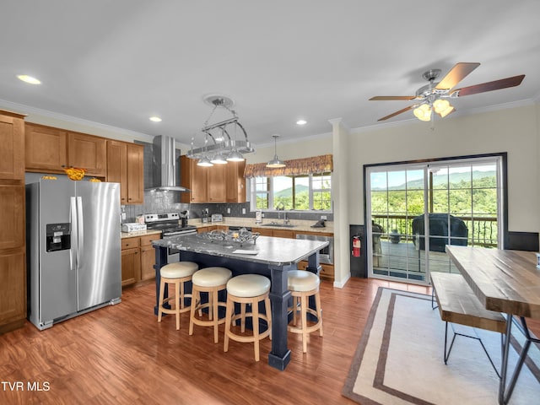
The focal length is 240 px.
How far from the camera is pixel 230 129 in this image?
4203 mm

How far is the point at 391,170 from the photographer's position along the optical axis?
4121 mm

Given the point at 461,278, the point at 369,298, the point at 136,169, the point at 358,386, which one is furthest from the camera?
the point at 136,169

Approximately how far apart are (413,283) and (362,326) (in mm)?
1883

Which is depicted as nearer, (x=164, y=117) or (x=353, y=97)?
(x=353, y=97)

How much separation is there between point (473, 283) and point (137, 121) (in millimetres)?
4566

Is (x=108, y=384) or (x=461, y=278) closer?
(x=108, y=384)

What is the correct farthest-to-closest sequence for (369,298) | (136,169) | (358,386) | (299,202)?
(299,202), (136,169), (369,298), (358,386)

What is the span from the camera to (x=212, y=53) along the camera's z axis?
205 cm

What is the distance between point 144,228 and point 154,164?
1.31 m

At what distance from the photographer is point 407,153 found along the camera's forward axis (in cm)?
393

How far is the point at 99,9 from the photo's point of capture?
62.4 inches

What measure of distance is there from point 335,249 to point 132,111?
3.69m

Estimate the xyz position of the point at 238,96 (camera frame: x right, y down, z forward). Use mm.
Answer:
(-386, -1293, 2875)

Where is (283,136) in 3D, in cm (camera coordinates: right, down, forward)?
(28, -133, 474)

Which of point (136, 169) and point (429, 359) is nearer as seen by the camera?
point (429, 359)

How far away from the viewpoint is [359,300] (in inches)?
131

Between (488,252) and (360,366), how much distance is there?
192 centimetres

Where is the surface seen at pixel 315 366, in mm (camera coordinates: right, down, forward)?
(389, 1414, 2029)

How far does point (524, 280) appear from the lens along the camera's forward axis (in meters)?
1.72

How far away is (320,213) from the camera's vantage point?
478 cm

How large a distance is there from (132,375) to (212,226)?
11.5 feet

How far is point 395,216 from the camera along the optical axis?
413cm
